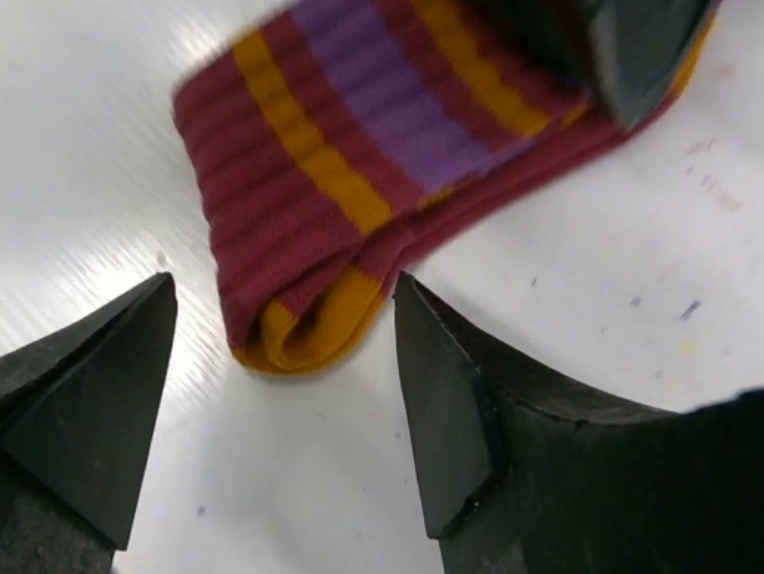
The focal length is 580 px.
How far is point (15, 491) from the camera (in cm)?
6.9
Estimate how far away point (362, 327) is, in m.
0.175
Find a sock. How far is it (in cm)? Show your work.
Position in the image: (371, 122)
Endpoints: (214, 256), (500, 36)
Size in pixels = √((500 − 214)² + (256 − 36)²) = 361 px
True size ≈ 10.8 cm
Distance from the camera = focal length × true size ÷ size in pixels = 580 × 10.8 ÷ 361 = 17.4 cm
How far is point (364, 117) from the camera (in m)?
0.170
